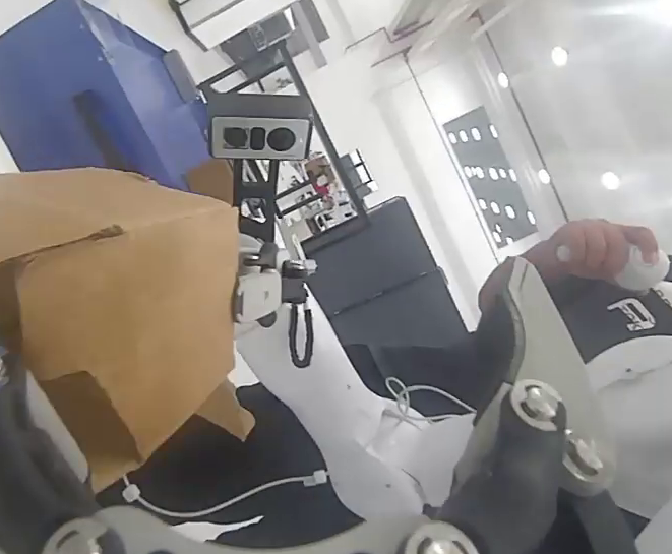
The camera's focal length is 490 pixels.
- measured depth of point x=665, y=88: 545.5 cm.
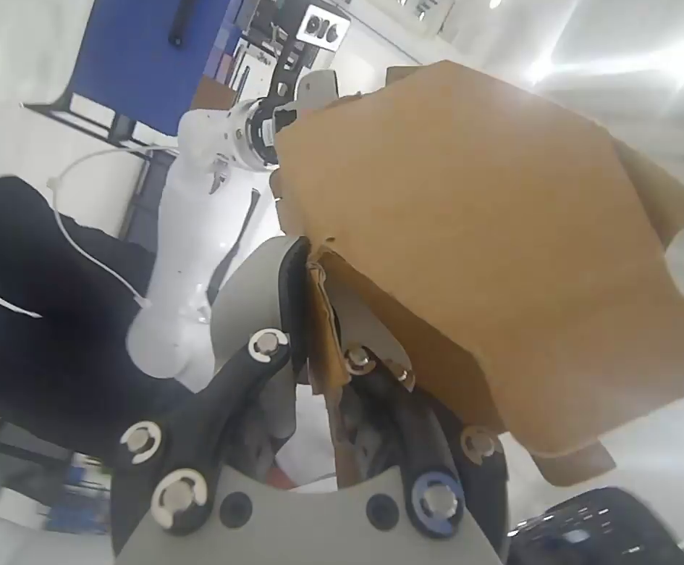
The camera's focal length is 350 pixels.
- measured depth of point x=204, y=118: 37.9 cm.
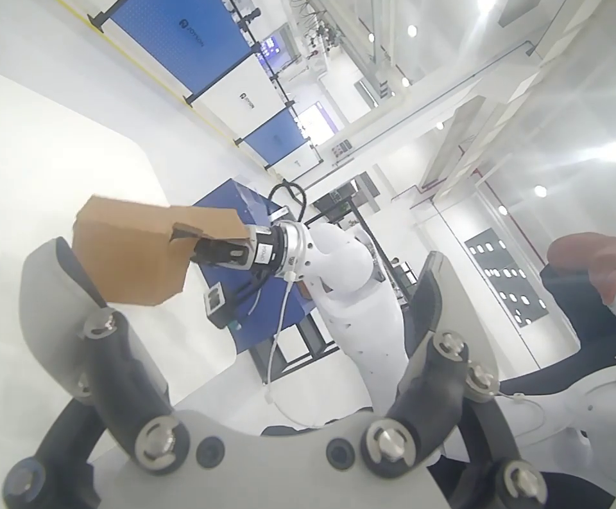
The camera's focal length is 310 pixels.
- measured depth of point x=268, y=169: 583.6 cm.
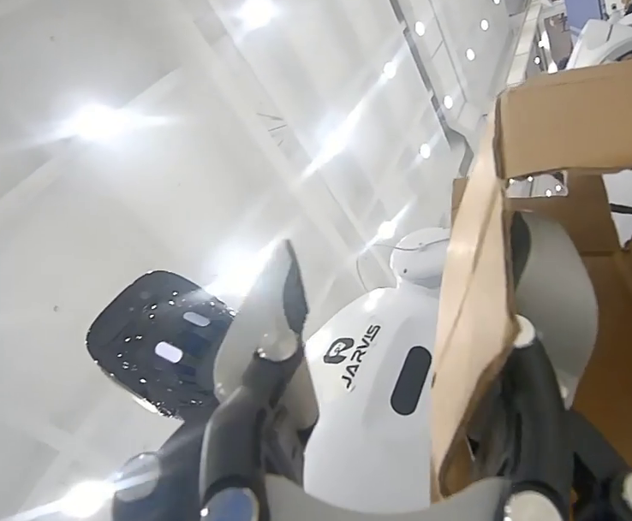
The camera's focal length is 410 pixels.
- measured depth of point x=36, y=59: 300.4 cm.
